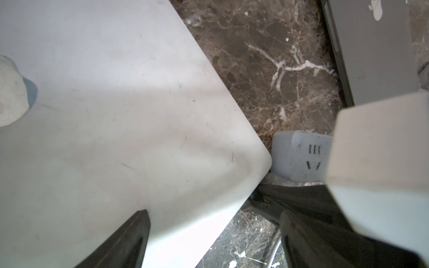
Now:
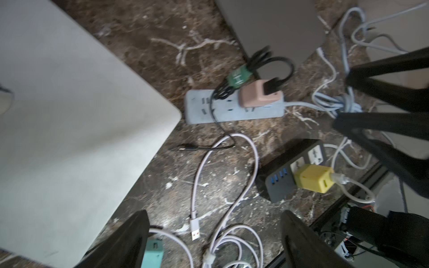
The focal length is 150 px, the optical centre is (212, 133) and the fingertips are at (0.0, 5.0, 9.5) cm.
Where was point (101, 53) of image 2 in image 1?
[190, 50]
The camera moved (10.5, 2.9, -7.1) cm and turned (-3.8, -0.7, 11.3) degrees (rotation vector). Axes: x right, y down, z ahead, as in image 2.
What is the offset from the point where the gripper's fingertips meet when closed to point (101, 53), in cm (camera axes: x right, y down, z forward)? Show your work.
Same point in image 1: (190, 50)
Lens distortion: small
With the camera's turn undone = (190, 50) rotated by (3.8, 0.7, -11.3) degrees = (174, 43)
Parallax in x = 174 − 101 = 73 px
Pixels from centre = 174 − 212 = -38 px
Depth = (focal length × move right − pixels from centre × move ahead) ÷ parallax = (150 × 10.5 − (-38) × (-7.1)) ÷ 73 = (1575 − 269.8) ÷ 73 = 1305.2 ÷ 73 = 17.9 cm
Right of the camera ≈ -13.2 cm
Down from the camera ≈ -8.9 cm
From the fingertips = (right, down, depth) − fingertips = (-13.2, -8.9, 17.9) − (0.0, 5.0, 9.5) = (-13.2, -13.9, 8.4) cm
Between the fingers? no
